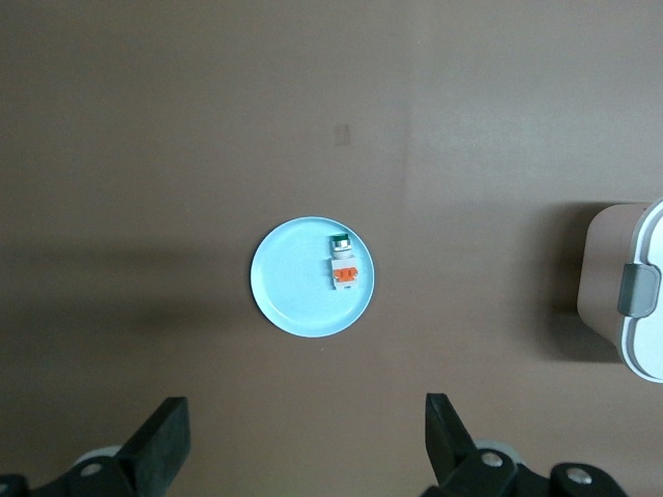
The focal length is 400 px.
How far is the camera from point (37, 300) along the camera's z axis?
61.8cm

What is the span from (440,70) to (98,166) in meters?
0.516

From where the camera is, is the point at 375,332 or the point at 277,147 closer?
the point at 277,147

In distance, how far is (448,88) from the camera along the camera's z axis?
1.890 ft

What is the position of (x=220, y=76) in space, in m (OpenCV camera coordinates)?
(-0.163, -0.252, 0.568)

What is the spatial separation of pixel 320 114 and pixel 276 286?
26.3 cm

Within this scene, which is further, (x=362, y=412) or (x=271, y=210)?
(x=362, y=412)

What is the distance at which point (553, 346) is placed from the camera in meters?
0.643

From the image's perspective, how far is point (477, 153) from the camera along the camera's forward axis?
0.592 meters

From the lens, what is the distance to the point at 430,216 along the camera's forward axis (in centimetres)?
60.6

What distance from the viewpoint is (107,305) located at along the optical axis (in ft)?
2.038

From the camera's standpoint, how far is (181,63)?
22.21 inches

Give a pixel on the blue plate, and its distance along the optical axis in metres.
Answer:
[295,290], 0.619 metres

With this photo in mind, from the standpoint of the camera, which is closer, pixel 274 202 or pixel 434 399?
pixel 434 399

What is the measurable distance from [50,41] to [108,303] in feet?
1.255

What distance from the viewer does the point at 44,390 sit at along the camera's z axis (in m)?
0.643

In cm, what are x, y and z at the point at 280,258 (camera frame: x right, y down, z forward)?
(-8.3, 0.8, 61.0)

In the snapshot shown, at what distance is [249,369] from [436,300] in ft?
1.040
